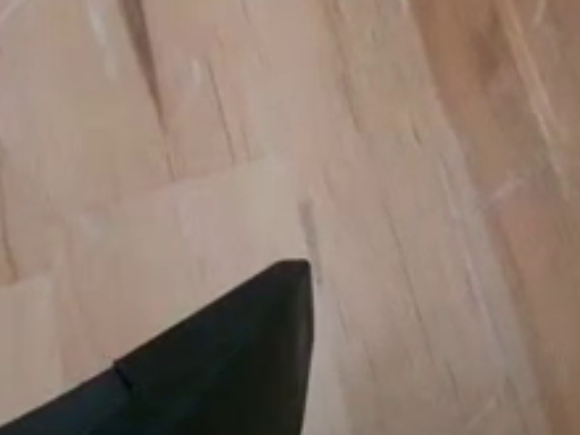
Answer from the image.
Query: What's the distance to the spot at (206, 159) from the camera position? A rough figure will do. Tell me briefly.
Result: Its depth is about 0.16 m.
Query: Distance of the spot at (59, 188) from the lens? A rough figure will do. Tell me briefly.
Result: Its depth is about 0.16 m.
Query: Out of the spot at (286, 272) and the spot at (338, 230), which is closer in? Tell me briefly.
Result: Pretty sure it's the spot at (286, 272).
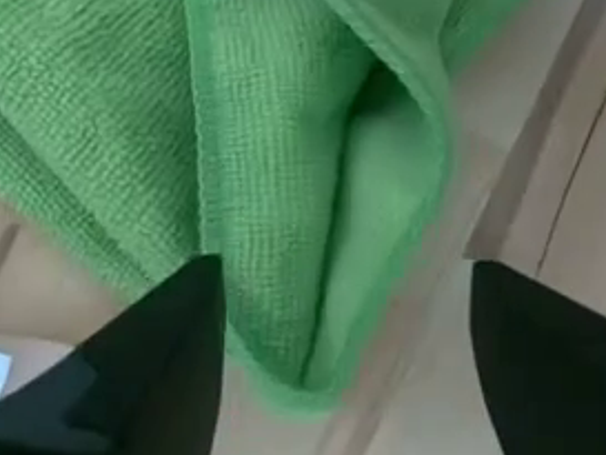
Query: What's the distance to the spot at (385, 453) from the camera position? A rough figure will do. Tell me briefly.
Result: Its depth is about 0.19 m.
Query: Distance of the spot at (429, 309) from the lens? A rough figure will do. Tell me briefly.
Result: Its depth is about 0.19 m.
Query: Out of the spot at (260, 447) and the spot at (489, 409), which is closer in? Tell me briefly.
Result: Pretty sure it's the spot at (489, 409).
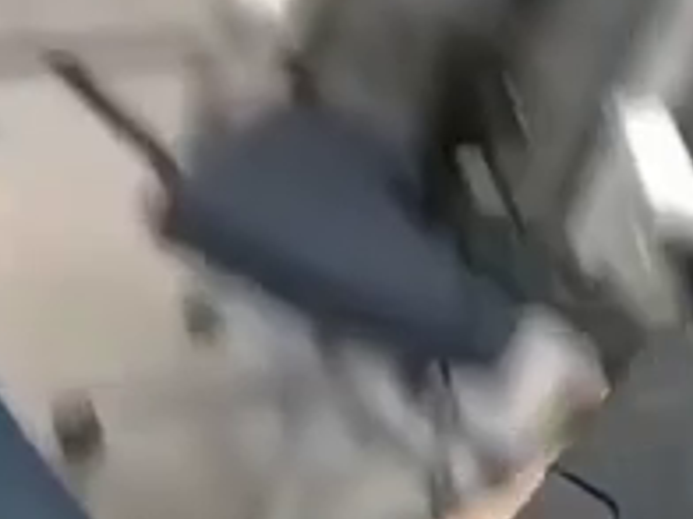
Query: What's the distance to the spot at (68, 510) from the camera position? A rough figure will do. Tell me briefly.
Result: Its depth is about 0.83 m.
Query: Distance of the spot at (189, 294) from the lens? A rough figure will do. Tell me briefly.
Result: Its depth is about 2.12 m.
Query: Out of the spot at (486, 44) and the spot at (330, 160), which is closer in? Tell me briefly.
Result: Pretty sure it's the spot at (486, 44).
